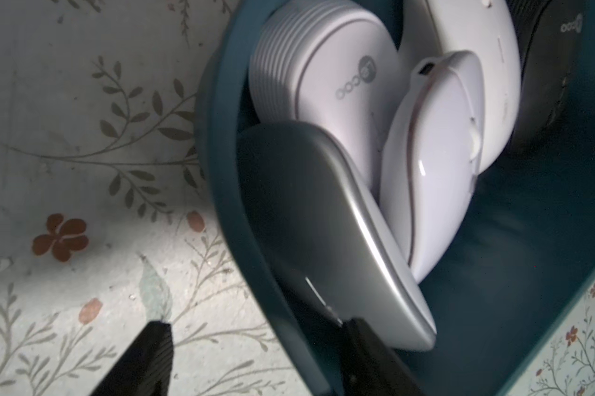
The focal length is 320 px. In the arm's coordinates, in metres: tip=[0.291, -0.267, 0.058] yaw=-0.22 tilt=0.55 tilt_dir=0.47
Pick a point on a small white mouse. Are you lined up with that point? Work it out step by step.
Small white mouse: pixel (432, 149)
Going straight down, the gripper lands at: (207, 269)
Error right in the picture ≈ 0.053 m
Error up in the picture ≈ 0.052 m
Picture right, in the arm's axes = (cos(yaw), sin(yaw)) = (cos(-0.22), sin(-0.22)) = (0.976, -0.218)
Picture up, in the arm's axes = (-sin(yaw), cos(yaw)) = (0.218, 0.976)
Move = error right × picture right + error up × picture up = 0.053 × (0.976, -0.218) + 0.052 × (0.218, 0.976) = (0.063, 0.039) m
Goal = tip + move = (0.291, -0.267) + (0.063, 0.039) = (0.354, -0.228) m
Length of the move = √(0.063² + 0.039²) = 0.074 m
Lined up (within 0.02 m)? 0.074 ≥ 0.02, so no
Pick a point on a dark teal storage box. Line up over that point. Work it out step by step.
Dark teal storage box: pixel (558, 204)
Going straight down, the gripper lands at: (207, 269)
Error right in the picture ≈ 0.173 m
Error up in the picture ≈ 0.017 m
Picture right, in the arm's axes = (cos(yaw), sin(yaw)) = (cos(-0.22), sin(-0.22)) = (0.976, -0.218)
Picture up, in the arm's axes = (-sin(yaw), cos(yaw)) = (0.218, 0.976)
Move = error right × picture right + error up × picture up = 0.173 × (0.976, -0.218) + 0.017 × (0.218, 0.976) = (0.173, -0.021) m
Goal = tip + move = (0.291, -0.267) + (0.173, -0.021) = (0.464, -0.288) m
Length of the move = √(0.173² + (-0.021)²) = 0.174 m
Lined up to begin with (within 0.02 m)? 0.174 ≥ 0.02, so no
